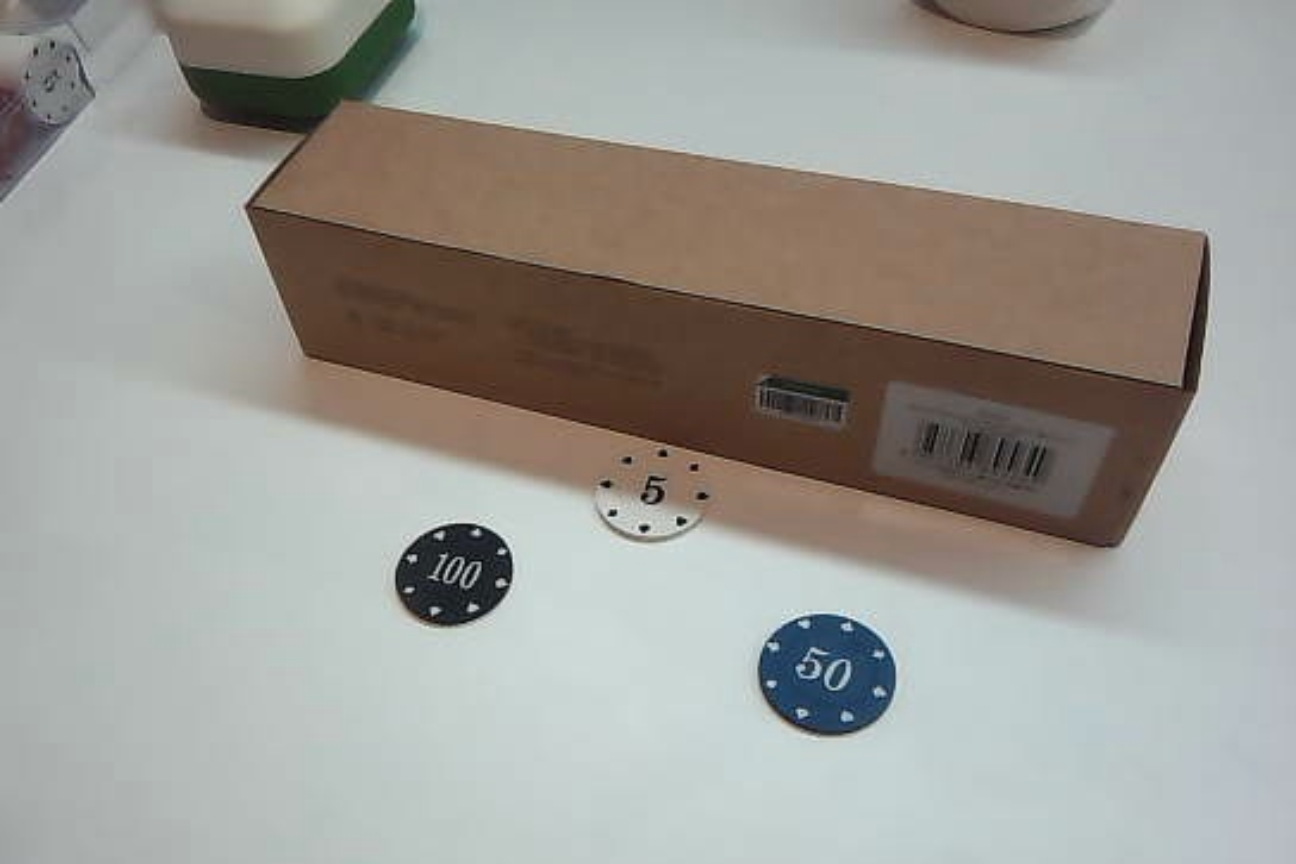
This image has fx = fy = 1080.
Calculate the distance from the brown rectangular box located at (725, 265) to the white chip located at (653, 496).
[a] 16.7cm
[b] 77.1cm
[c] 7.8cm
[d] 35.9cm
Answer:
c
The brown rectangular box located at (725, 265): how wide?
[a] 9.0cm
[b] 4.6cm
[c] 1.2cm
[d] 2.3cm
Answer:
a
Looking at this picture, how long is the brown rectangular box located at (725, 265)?
[a] 18.9cm
[b] 28.7cm
Answer:
b
What distance separates the brown rectangular box located at (725, 265) from the camera?
[a] 32.0cm
[b] 59.2cm
[c] 17.3cm
Answer:
a
